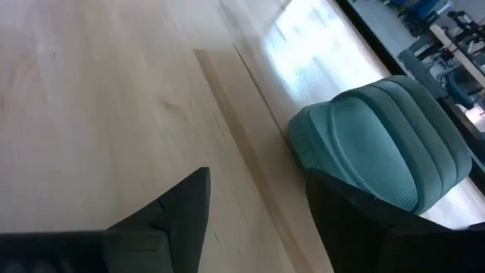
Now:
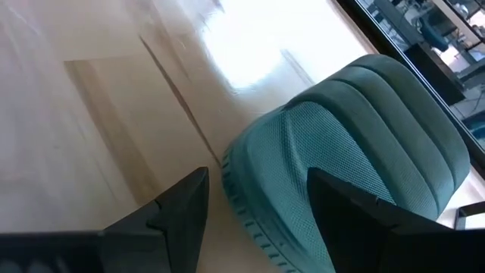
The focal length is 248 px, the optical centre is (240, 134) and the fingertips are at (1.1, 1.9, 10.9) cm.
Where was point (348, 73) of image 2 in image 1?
[381, 83]
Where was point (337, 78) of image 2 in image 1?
[373, 85]
